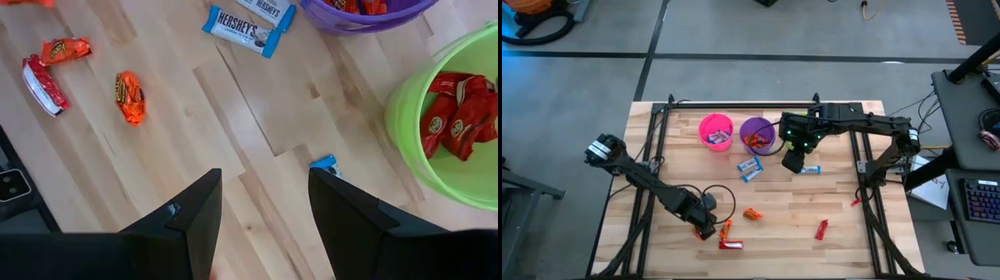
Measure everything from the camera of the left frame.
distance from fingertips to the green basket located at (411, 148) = 16.5 centimetres
